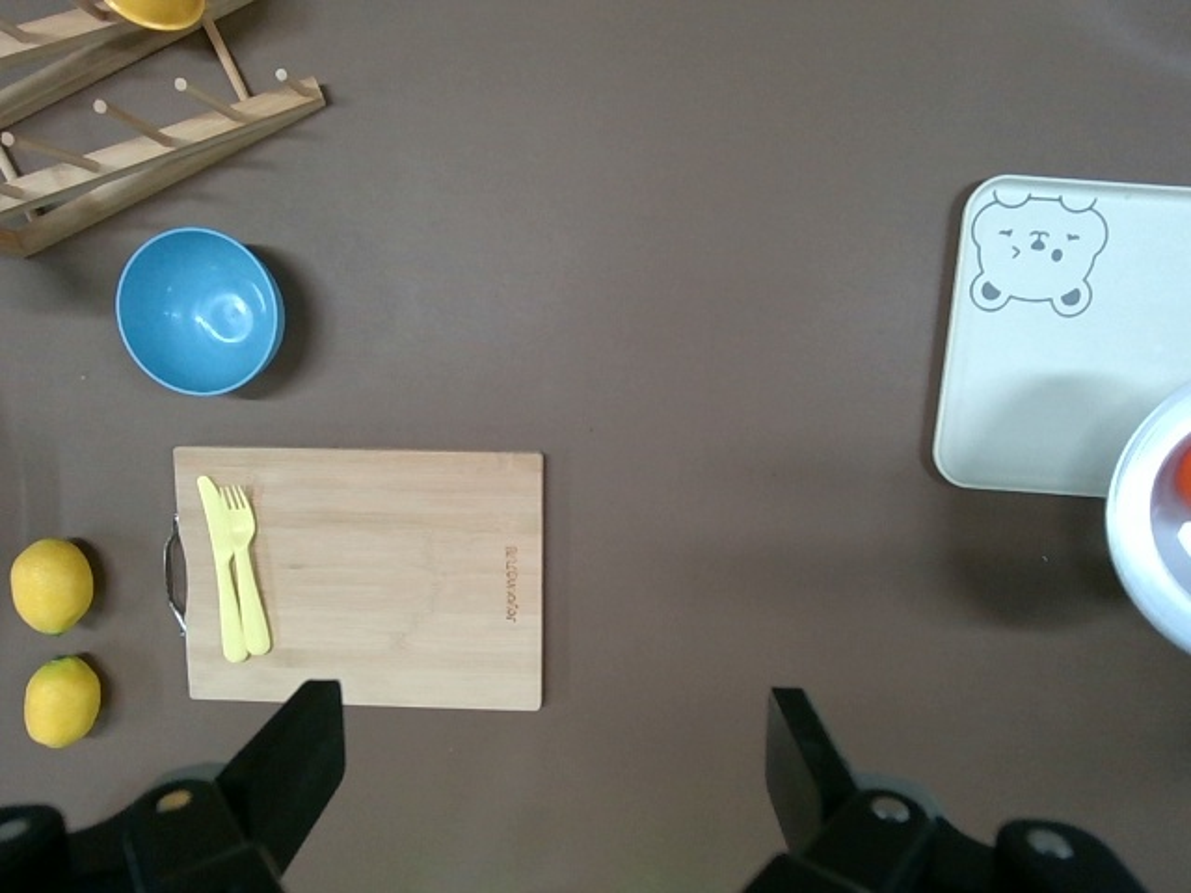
The cutting board at (399, 557) less wide than 19 cm? (yes/no) No
Let me know the depth of the cutting board at (399, 557). Use centimeters. Around 64.5 cm
